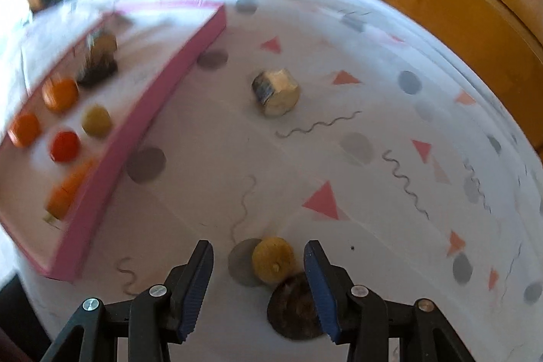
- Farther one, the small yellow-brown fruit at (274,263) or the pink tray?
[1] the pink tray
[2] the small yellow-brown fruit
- 1
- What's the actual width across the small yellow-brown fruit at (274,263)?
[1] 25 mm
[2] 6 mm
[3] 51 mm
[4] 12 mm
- 1
